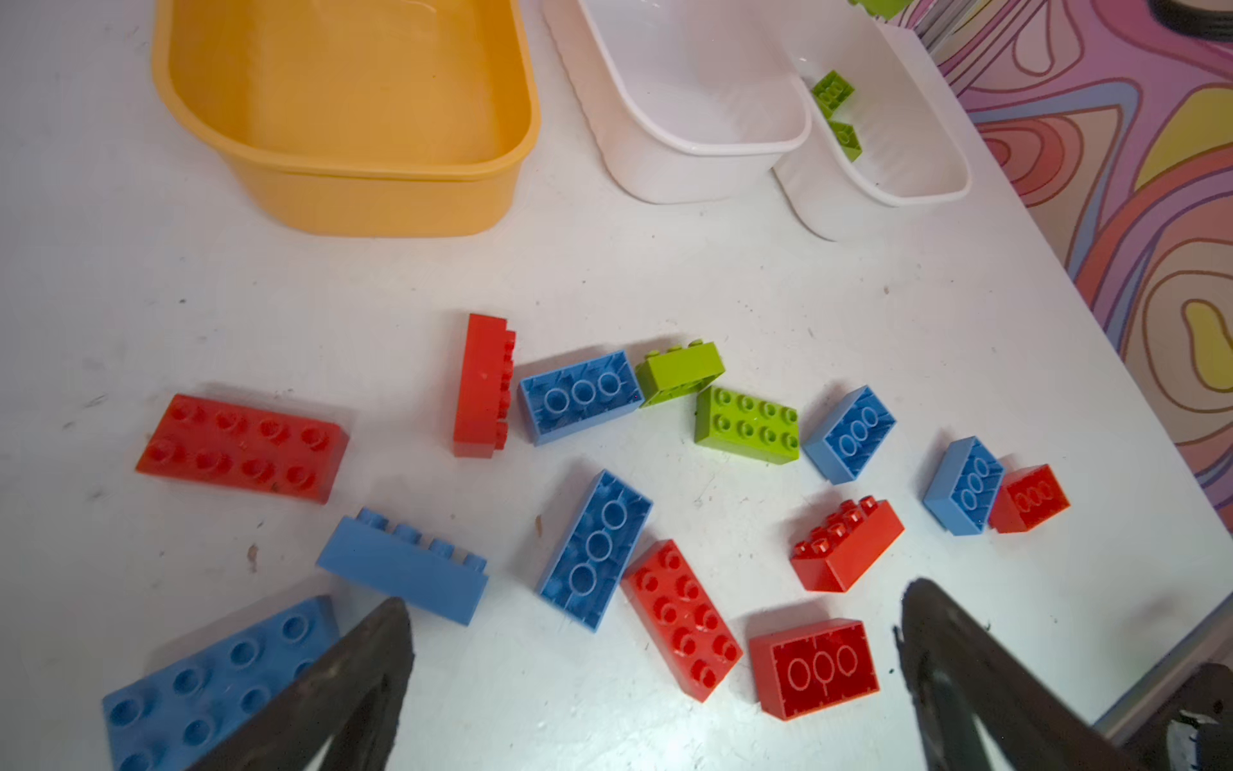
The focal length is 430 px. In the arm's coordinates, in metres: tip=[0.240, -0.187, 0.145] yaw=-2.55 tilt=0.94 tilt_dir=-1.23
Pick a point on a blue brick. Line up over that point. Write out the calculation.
Blue brick: at (580, 582)
Where the gripper would land: (523, 609)
Offset right in the image ≈ 0.024 m
Offset up in the image ≈ 0.010 m
Image right, in the arm's axes = (cos(yaw), sin(yaw)) = (cos(-2.55), sin(-2.55)) = (-0.830, -0.558)
Image up, in the arm's axes = (-sin(yaw), cos(yaw)) = (0.558, -0.830)
Move = offset right × image right + offset up × image up = 0.024 × (-0.830, -0.558) + 0.010 × (0.558, -0.830) = (-0.014, -0.022) m
Goal = tip + move = (0.240, -0.187) + (-0.014, -0.022) = (0.226, -0.209) m
Length of the move = √((-0.014)² + (-0.022)²) = 0.026 m
Lined up already (within 0.02 m)? 0.026 ≥ 0.02, so no
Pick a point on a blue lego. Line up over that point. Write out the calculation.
Blue lego: at (575, 397)
Where the gripper would land: (523, 609)
Offset right in the image ≈ 0.016 m
Offset up in the image ≈ 0.097 m
Image right, in the arm's axes = (cos(yaw), sin(yaw)) = (cos(-2.55), sin(-2.55)) = (-0.830, -0.558)
Image up, in the arm's axes = (-sin(yaw), cos(yaw)) = (0.558, -0.830)
Move = offset right × image right + offset up × image up = 0.016 × (-0.830, -0.558) + 0.097 × (0.558, -0.830) = (0.041, -0.089) m
Goal = tip + move = (0.240, -0.187) + (0.041, -0.089) = (0.281, -0.276) m
Length of the move = √(0.041² + (-0.089)²) = 0.098 m
Lined up already (within 0.02 m)? 0.098 ≥ 0.02, so no
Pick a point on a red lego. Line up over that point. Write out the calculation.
Red lego: at (216, 443)
Where the gripper would land: (523, 609)
Offset right in the image ≈ -0.137 m
Offset up in the image ≈ 0.062 m
Image right, in the arm's axes = (cos(yaw), sin(yaw)) = (cos(-2.55), sin(-2.55)) = (-0.830, -0.558)
Image up, in the arm's axes = (-sin(yaw), cos(yaw)) = (0.558, -0.830)
Move = offset right × image right + offset up × image up = -0.137 × (-0.830, -0.558) + 0.062 × (0.558, -0.830) = (0.148, 0.025) m
Goal = tip + move = (0.240, -0.187) + (0.148, 0.025) = (0.388, -0.162) m
Length of the move = √(0.148² + 0.025²) = 0.150 m
Lined up already (within 0.02 m)? 0.150 ≥ 0.02, so no
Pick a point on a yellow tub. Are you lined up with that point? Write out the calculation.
Yellow tub: at (366, 108)
Where the gripper would land: (523, 609)
Offset right in the image ≈ -0.127 m
Offset up in the image ≈ 0.274 m
Image right, in the arm's axes = (cos(yaw), sin(yaw)) = (cos(-2.55), sin(-2.55)) = (-0.830, -0.558)
Image up, in the arm's axes = (-sin(yaw), cos(yaw)) = (0.558, -0.830)
Move = offset right × image right + offset up × image up = -0.127 × (-0.830, -0.558) + 0.274 × (0.558, -0.830) = (0.258, -0.157) m
Goal = tip + move = (0.240, -0.187) + (0.258, -0.157) = (0.498, -0.344) m
Length of the move = √(0.258² + (-0.157)²) = 0.302 m
Lined up (within 0.02 m)? 0.302 ≥ 0.02, so no
